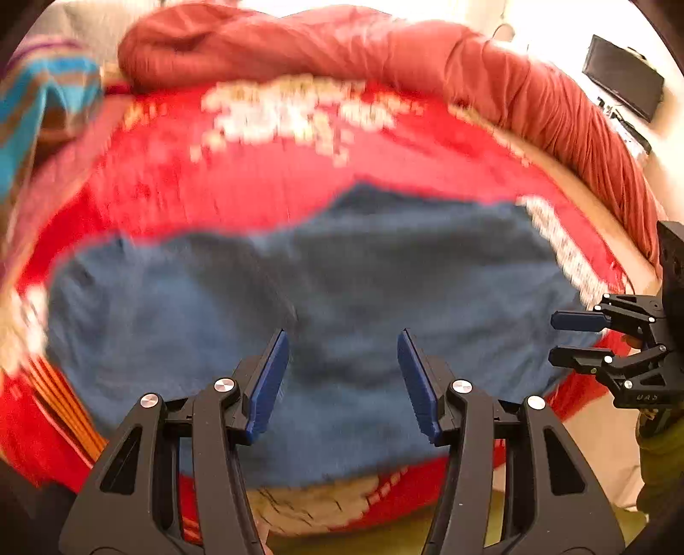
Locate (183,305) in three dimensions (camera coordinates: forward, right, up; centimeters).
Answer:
(13.4, -9.3, -2.0)

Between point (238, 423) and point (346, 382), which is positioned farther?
point (346, 382)

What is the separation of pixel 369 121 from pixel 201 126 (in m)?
0.28

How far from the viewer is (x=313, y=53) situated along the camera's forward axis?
44.9 cm

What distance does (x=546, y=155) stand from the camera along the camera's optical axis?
57.8cm

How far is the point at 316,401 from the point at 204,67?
717 mm

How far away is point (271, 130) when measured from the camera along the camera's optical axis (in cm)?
32.4

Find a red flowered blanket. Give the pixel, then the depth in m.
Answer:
[257, 171], 0.262 m

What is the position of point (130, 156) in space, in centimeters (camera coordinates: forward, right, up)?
(26.9, -31.4, 17.4)

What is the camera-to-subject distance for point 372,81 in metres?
0.51

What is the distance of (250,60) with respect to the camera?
448 millimetres

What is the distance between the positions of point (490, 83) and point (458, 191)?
562mm

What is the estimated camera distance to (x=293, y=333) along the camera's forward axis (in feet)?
0.49

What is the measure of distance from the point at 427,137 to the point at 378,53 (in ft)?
1.00

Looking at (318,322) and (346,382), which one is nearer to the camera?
(346,382)

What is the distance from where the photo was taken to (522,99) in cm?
49.8

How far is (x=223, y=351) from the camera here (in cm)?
13.0

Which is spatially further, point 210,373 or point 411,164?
point 411,164
